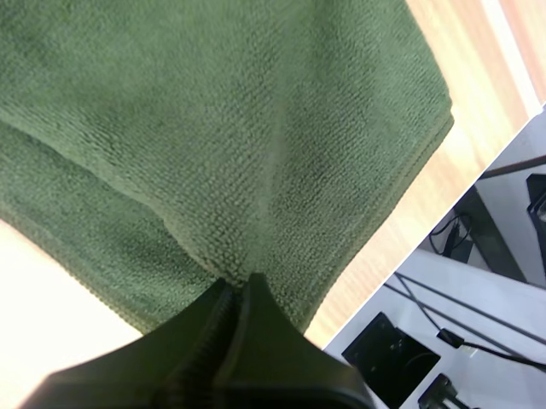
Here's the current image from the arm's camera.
hey which is further back, the surface at [435, 17] or the surface at [390, 323]
The surface at [390, 323].
From the camera's viewpoint, is the surface at [403, 313] closer in than the surface at [96, 203]? (Y/N)
N.
Check if the surface at [156, 101] is closer to camera than the surface at [409, 395]. (Y/N)
Y.
Tell me if the surface at [525, 111] is beyond 53 centimetres from the camera. (Y/N)
N.
What's the straight distance from the surface at [403, 313] over to the surface at [409, 395]? Roughly is fine. Write numbers in words.
Sixteen centimetres.
